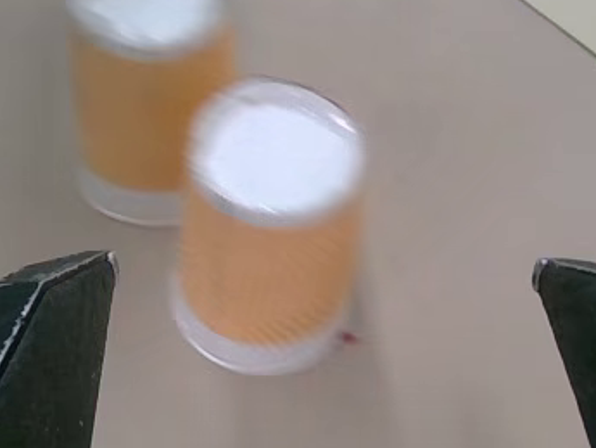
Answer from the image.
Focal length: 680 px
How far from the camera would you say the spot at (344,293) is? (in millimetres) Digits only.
257
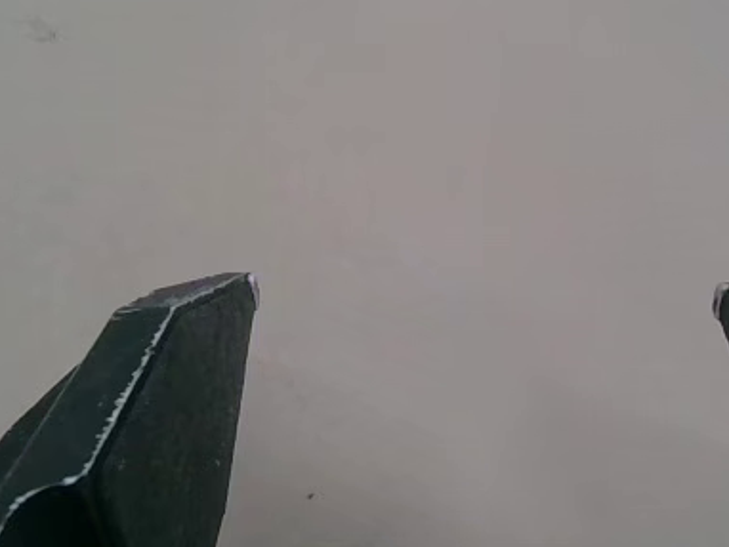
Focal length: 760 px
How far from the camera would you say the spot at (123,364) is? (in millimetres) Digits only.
69
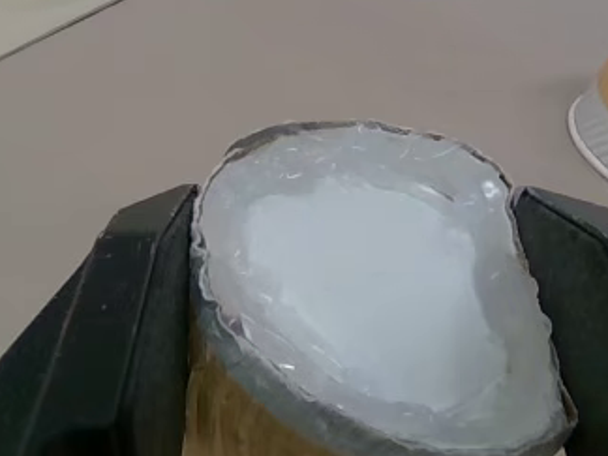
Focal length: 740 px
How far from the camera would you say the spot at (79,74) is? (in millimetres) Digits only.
234
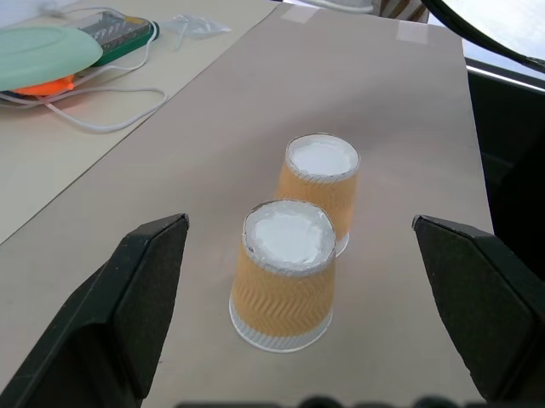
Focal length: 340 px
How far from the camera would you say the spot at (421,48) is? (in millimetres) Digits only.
605
